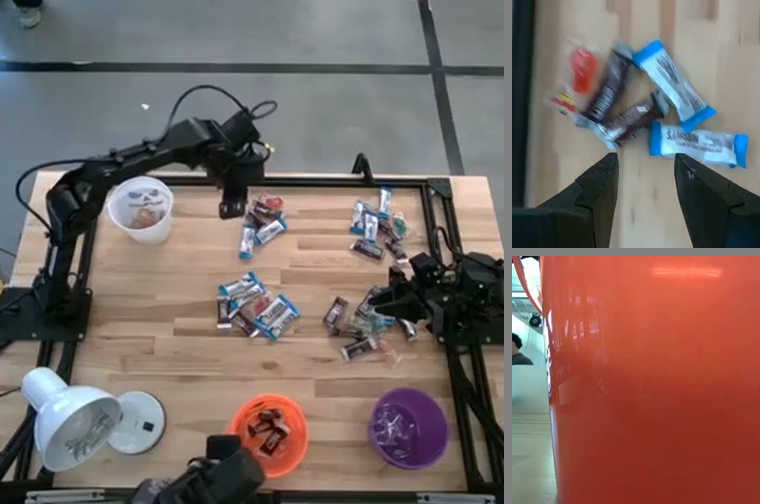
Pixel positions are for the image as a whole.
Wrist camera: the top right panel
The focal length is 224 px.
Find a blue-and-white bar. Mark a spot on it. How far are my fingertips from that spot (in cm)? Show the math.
Where the fingertips would meet: pixel (649, 164), depth ≈ 11.0 cm
Blue-and-white bar: pixel (697, 144), depth ≈ 20.4 cm
Ahead = object depth − fingertip depth = 20.4 − 11.0 = 9.4 cm
Right of the fingertips ≈ 5.3 cm
Down from the fingertips ≈ -0.2 cm
Straight-line distance = √(ahead² + right² + down²) = √(9.4² + 5.3² + (-0.2)²) = 10.8 cm
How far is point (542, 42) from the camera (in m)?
0.224
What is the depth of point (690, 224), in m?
0.086
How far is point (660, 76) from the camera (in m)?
0.203
